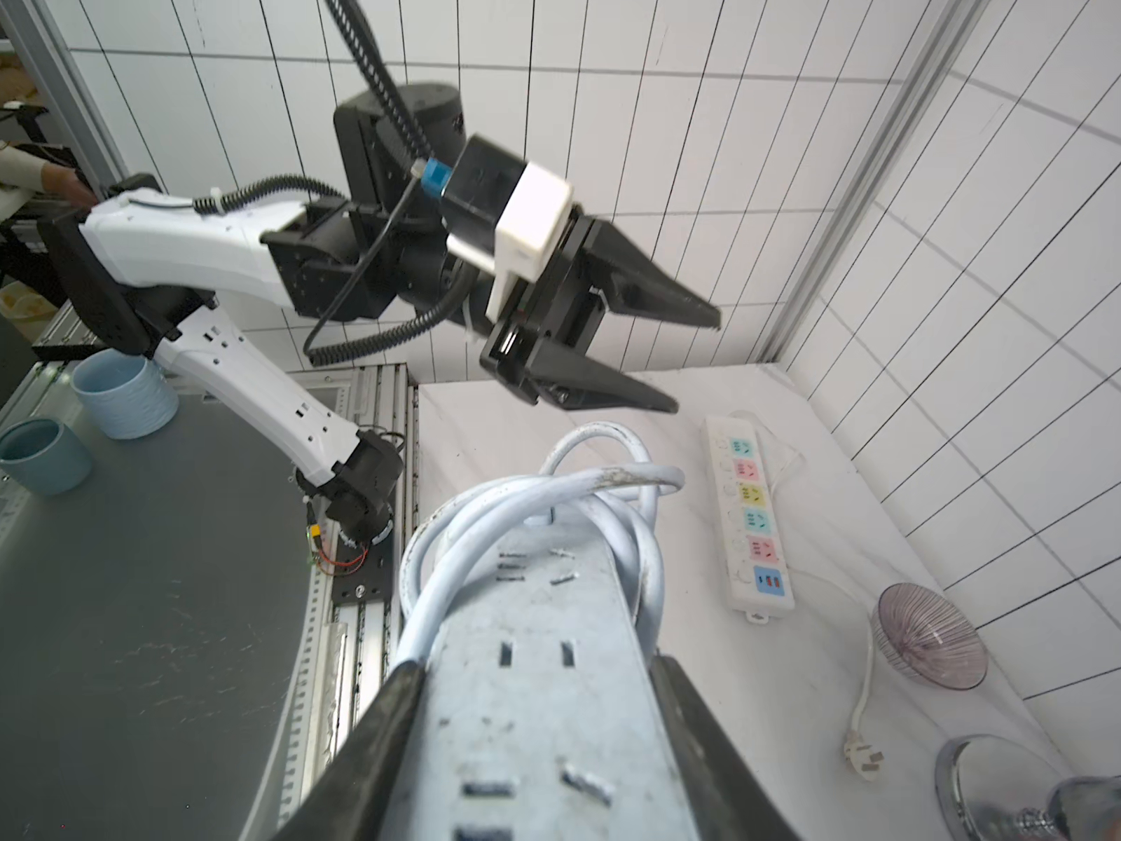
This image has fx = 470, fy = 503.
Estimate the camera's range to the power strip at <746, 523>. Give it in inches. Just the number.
25.8
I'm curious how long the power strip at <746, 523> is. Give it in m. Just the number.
0.304
